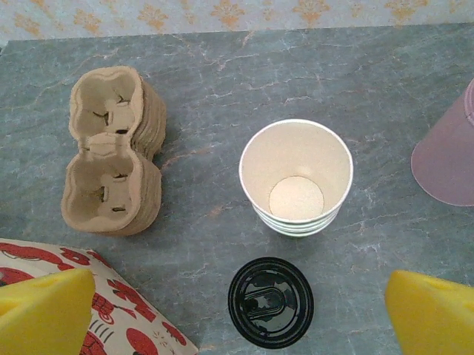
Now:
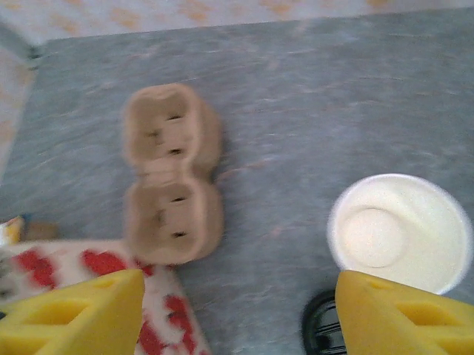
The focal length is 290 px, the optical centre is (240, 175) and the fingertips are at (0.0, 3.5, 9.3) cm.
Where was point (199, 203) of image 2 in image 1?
[137, 175]
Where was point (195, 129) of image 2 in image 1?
[139, 105]
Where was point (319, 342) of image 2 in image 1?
[245, 306]
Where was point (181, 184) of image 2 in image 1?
[121, 157]
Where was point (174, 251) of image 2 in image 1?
[108, 219]
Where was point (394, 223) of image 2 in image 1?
[313, 187]
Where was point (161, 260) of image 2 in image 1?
[94, 226]
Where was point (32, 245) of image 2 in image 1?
out of view
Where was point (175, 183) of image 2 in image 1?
[115, 155]
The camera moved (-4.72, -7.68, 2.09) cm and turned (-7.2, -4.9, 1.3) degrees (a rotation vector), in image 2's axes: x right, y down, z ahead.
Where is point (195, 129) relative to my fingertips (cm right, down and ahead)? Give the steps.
Same point in image 1: (139, 105)
Lens distortion: small
Without the rotation = (139, 105) rotated by (7.2, 4.9, -1.3) degrees = (161, 70)
Parallax in y = 70 - 129 = -59 px
Pixels from centre = 70 - 175 = -105 px
Depth = (focal length * move down - pixels from centre * move ahead) / parallax = (290 * (-7.68) - (-105) * 2.09) / (-59) = (-2227.2 - (-219.45)) / (-59) = -2007.75 / (-59) = 34.0 cm
Right of the camera = (x - centre x) * depth / focal length = (195 - 240) * 34.0 / 290 = -5.3 cm
Down from the camera = (y - centre y) * depth / focal length = (129 - 175) * 34.0 / 290 = -5.4 cm
Offset = (right, down, depth) - fingertips = (-5.3, -5.4, 34.0) - (0.0, 3.5, 9.3) = (-5.3, -8.9, 24.7) cm
Would the fingertips close on that exact spot? no
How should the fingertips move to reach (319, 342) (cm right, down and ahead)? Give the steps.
Same point in image 1: (245, 306)
Lens distortion: small
Without the rotation = (245, 306) rotated by (7.2, 4.9, -1.3) degrees = (272, 264)
Parallax in y = 264 - 342 = -78 px
Pixels from centre = 264 - 175 = 89 px
Depth = (focal length * move down - pixels from centre * move ahead) / parallax = (290 * (-7.68) - 89 * 2.09) / (-78) = (-2227.2 - 186.01) / (-78) = -2413.21 / (-78) = 30.9 cm
Right of the camera ~ 8.6 cm
Down from the camera ~ 18.0 cm
Offset = (right, down, depth) - fingertips = (8.6, 18.0, 30.9) - (0.0, 3.5, 9.3) = (8.6, 14.5, 21.6) cm
Would the fingertips close on that exact spot? no
